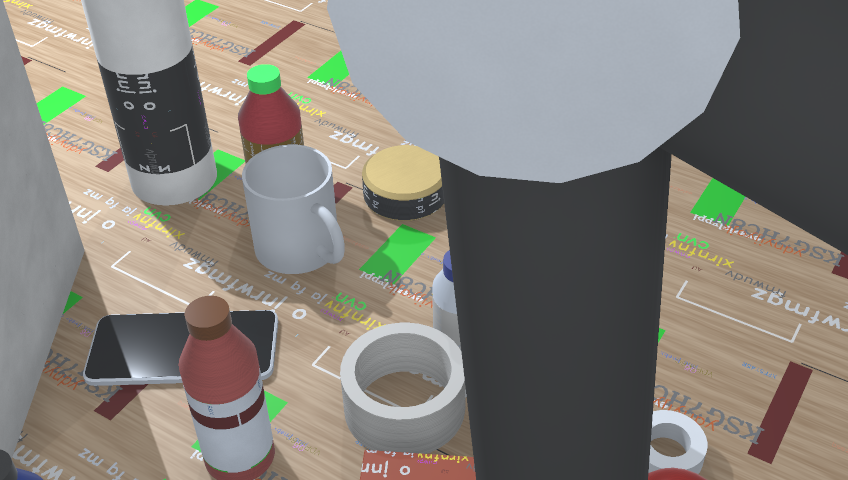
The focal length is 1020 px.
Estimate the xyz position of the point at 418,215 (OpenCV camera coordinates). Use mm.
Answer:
(-5, -24, 996)

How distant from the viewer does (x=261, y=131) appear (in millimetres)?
944

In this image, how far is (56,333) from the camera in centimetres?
90.0

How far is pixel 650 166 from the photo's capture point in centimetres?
33.8

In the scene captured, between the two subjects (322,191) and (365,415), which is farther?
(322,191)

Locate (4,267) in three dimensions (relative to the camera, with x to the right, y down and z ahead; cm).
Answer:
(-32.6, 2.1, 79.4)

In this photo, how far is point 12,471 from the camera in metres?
0.639

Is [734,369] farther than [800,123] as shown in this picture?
Yes

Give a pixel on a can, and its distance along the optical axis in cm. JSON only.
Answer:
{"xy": [403, 183], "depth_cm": 99.2}

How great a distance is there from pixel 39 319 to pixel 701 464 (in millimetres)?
552

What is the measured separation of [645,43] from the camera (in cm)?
26.7

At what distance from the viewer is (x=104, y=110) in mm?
1150

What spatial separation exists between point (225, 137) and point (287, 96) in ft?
0.588

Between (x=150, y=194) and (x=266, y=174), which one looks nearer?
(x=266, y=174)

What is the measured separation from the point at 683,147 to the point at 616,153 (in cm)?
3.7

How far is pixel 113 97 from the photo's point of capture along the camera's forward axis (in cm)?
95.1

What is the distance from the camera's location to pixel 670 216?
1003 millimetres
